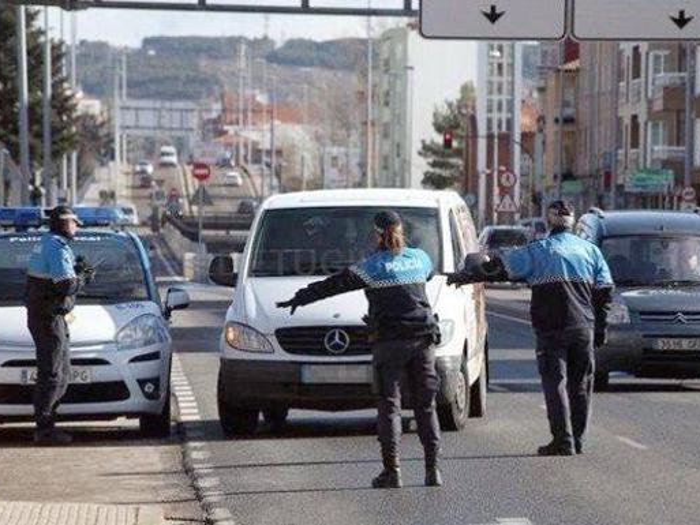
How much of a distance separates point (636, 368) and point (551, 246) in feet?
24.4

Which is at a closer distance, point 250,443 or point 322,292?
point 322,292

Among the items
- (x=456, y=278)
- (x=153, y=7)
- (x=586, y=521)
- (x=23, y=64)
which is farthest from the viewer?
(x=23, y=64)

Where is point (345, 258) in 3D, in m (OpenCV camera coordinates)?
(-0.03, -0.03, 20.53)

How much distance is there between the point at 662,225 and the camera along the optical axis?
1034 inches

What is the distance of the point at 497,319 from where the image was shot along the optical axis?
46.8 m

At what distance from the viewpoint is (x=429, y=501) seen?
14.9 meters

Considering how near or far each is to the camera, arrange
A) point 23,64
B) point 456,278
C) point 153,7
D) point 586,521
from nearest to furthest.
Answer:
point 586,521
point 456,278
point 153,7
point 23,64

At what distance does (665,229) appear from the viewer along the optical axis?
26.2 m

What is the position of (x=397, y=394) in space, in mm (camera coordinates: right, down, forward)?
(305, 845, 15735)

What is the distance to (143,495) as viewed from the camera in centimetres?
1537

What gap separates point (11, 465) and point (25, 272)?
10.5 ft

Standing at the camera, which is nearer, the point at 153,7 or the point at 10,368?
the point at 10,368

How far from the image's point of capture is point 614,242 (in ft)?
86.5

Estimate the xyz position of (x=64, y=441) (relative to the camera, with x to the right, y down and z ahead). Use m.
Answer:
(-2.21, 1.38, 19.09)

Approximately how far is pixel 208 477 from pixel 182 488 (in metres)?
0.64

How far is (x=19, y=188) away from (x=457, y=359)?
119 ft

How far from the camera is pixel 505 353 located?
33.3m

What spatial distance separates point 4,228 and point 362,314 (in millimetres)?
4092

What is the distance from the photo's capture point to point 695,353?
25.2 metres

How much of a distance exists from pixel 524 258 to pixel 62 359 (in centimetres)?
366

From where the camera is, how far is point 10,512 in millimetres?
13747
